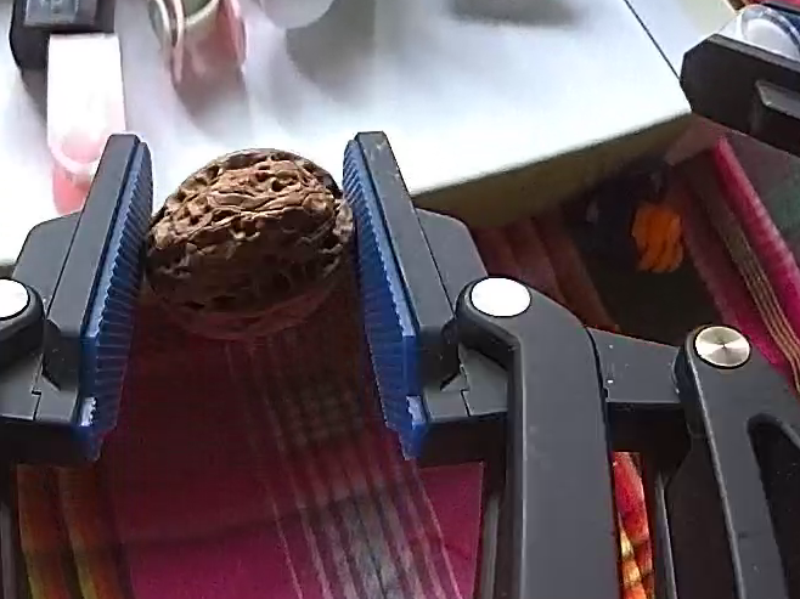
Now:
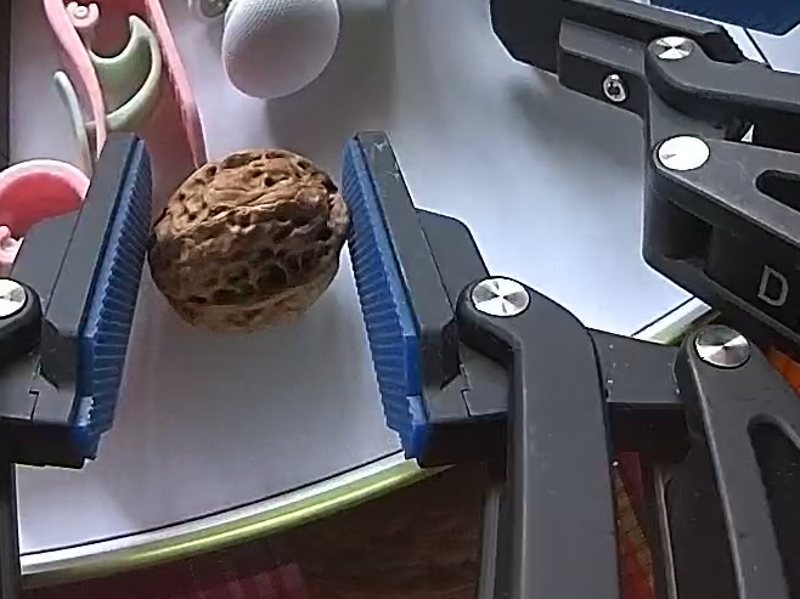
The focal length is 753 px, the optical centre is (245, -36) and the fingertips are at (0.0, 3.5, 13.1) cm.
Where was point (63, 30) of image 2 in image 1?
out of view
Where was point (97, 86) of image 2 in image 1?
[179, 3]
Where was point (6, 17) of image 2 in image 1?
out of view
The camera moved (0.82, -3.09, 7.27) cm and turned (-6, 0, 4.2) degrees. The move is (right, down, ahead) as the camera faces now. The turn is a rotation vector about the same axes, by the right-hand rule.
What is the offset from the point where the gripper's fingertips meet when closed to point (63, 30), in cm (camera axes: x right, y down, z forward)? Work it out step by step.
In image 1: out of view, so can't triangulate
Estimated depth ≈ 13.3 cm
Right of the camera = (x − centre x) × depth ÷ focal length = (63 − 245) × 13.3 ÷ 753 = -3.2 cm
Down from the camera = (y − centre y) × depth ÷ focal length = (30 − (-36)) × 13.3 ÷ 753 = 1.2 cm
From the fingertips = (right, down, depth) − fingertips = (-3.2, 1.2, 13.3) − (0.0, 3.5, 13.1) = (-3.2, -2.3, 0.2) cm
Between the fingers? no
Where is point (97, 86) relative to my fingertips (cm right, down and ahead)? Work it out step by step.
In image 1: (179, 3)
Lens distortion: small
Corrected for the turn = (179, 3) rotated by (6, 0, -4.2) degrees = (179, -71)
Parallax in y = -71 − 86 = -157 px
Pixels from centre = -71 − (-36) = -35 px
Depth = (focal length × move down − pixels from centre × move ahead) ÷ parallax = (753 × (-3.09) − (-35) × 7.27) ÷ (-157) = (-2326.77 − (-254.45)) ÷ (-157) = -2072.32 ÷ (-157) = 13.2 cm
Right of the camera = (x − centre x) × depth ÷ focal length = (97 − 245) × 13.2 ÷ 753 = -2.6 cm
Down from the camera = (y − centre y) × depth ÷ focal length = (86 − (-36)) × 13.2 ÷ 753 = 2.1 cm
From the fingertips = (right, down, depth) − fingertips = (-2.6, 2.1, 13.2) − (0.0, 3.5, 13.1) = (-2.6, -1.4, 0.1) cm
Between the fingers? maybe
